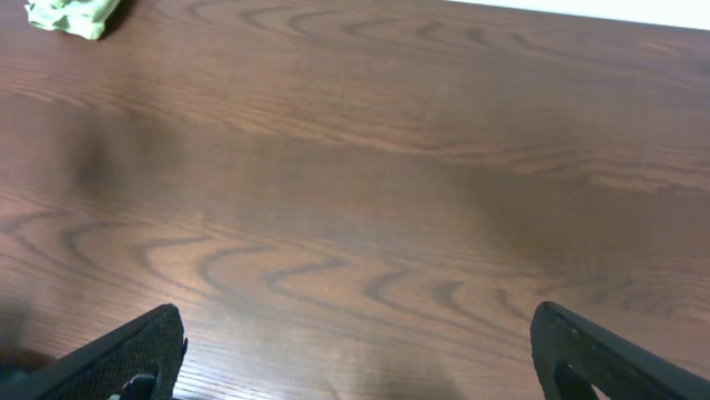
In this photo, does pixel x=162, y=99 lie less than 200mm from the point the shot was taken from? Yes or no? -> No
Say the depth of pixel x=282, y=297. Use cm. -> Approximately 48.0cm.
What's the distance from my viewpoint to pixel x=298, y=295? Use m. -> Its depth is about 0.481m.
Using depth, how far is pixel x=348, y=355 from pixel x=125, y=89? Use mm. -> Somewhere around 567mm.
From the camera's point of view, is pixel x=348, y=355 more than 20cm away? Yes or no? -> Yes
